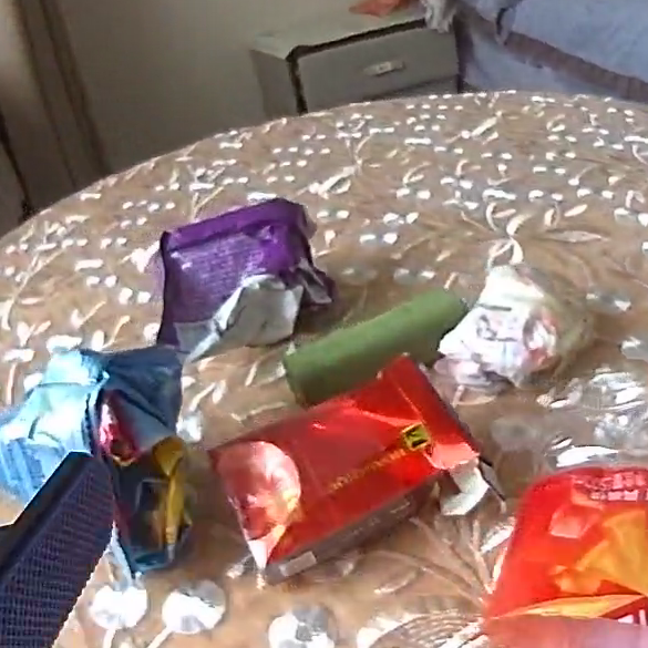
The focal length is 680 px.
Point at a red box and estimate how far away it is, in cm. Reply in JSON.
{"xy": [351, 476], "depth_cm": 22.8}
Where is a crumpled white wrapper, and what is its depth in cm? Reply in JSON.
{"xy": [517, 330], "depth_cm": 28.8}
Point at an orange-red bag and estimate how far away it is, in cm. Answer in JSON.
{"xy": [590, 564], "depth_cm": 17.2}
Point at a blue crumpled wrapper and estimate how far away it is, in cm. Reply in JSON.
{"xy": [89, 423], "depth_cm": 20.7}
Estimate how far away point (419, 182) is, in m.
0.523
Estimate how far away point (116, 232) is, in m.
0.535
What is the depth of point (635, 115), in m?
0.586
